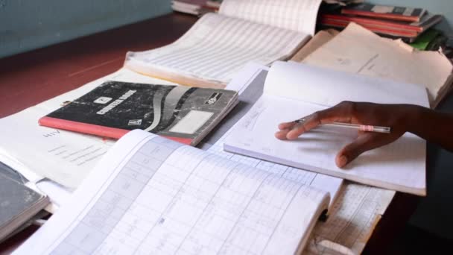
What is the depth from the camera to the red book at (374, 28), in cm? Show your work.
Edges: (321, 20), (417, 36)
Physical span parallel to the image plane ≈ 26.5 cm
Span in the image = √((417 − 321)² + (36 − 20)²) = 97 px
Focal length ≈ 410 px
Depth = focal length × physical span ÷ span in the image = 410 × 26.5 ÷ 97 = 112.0 cm
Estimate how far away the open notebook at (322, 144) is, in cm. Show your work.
Edges: (225, 133), (425, 174)
Physical span parallel to the image plane ≈ 33.4 cm
Span in the image = √((425 − 225)² + (174 − 133)²) = 204 px
Depth = focal length × physical span ÷ span in the image = 410 × 33.4 ÷ 204 = 67.1 cm
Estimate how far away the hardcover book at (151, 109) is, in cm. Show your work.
Edges: (39, 122), (238, 95)
Physical span parallel to the image plane ≈ 36.0 cm
Span in the image = √((238 − 39)² + (122 − 95)²) = 201 px
Depth = focal length × physical span ÷ span in the image = 410 × 36.0 ÷ 201 = 73.4 cm
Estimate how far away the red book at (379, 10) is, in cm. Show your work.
Edges: (343, 8), (423, 15)
Physical span parallel to the image plane ≈ 23.2 cm
Span in the image = √((423 − 343)² + (15 − 8)²) = 80 px
Depth = focal length × physical span ÷ span in the image = 410 × 23.2 ÷ 80 = 118.9 cm
